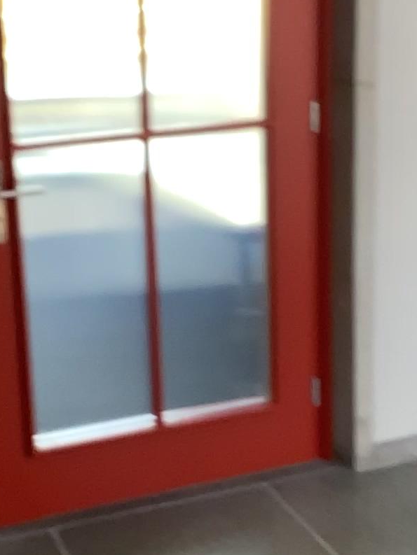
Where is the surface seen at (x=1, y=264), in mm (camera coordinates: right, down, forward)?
(-566, -33, 3075)

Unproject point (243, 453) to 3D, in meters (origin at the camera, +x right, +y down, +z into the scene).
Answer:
(0.11, 0.55, 3.55)

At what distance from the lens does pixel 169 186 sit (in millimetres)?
3184

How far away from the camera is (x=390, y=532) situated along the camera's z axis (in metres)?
3.20

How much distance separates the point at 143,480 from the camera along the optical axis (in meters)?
3.41

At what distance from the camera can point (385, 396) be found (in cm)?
365

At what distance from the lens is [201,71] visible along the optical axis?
3181 mm

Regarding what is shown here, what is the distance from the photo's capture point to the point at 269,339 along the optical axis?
11.6ft

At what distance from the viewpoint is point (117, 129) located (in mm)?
3094

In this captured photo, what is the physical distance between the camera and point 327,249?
348 centimetres

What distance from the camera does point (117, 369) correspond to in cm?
333
